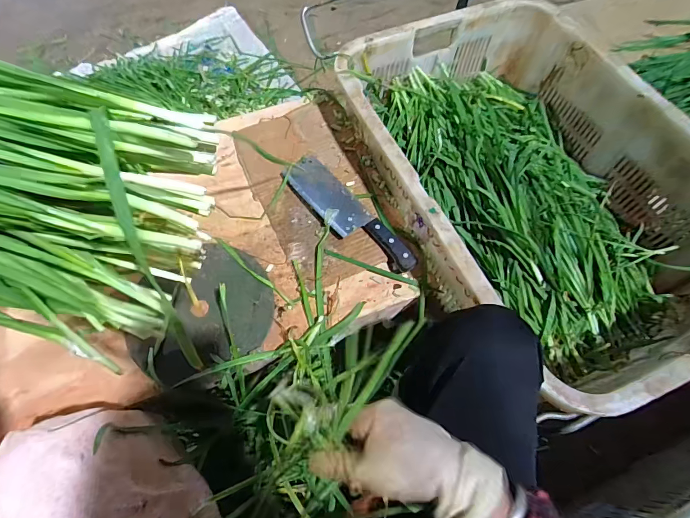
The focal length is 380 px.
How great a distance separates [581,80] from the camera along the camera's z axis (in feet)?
2.296

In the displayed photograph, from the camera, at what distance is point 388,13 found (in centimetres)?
122.8

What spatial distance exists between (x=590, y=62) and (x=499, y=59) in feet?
0.664

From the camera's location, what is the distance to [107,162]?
0.221m

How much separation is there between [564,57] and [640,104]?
172 millimetres

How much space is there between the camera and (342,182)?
25.04 inches

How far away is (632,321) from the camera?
63.4 cm

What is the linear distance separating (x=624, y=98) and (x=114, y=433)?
0.881 m

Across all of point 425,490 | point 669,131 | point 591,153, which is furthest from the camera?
point 591,153

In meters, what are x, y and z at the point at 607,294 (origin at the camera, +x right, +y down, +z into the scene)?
(0.429, 0.058, 0.633)

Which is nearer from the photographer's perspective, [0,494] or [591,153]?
[0,494]

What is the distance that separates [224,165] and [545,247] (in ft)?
1.845

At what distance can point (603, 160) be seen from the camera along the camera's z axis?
730 mm

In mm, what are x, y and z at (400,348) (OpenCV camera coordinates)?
(46, 75, 321)

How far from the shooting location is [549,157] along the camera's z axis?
697 millimetres

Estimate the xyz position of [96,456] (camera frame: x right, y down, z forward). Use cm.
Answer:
(-24.9, 19.7, 37.6)

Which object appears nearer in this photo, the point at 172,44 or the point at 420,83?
the point at 420,83

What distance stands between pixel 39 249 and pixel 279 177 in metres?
0.428

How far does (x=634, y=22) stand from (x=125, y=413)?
43.80 inches

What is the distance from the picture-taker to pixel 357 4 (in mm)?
1214

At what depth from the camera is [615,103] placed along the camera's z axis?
656mm

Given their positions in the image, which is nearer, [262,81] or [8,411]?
[8,411]

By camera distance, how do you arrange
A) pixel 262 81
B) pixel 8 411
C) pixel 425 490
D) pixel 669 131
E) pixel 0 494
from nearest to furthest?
pixel 425 490 < pixel 0 494 < pixel 8 411 < pixel 669 131 < pixel 262 81
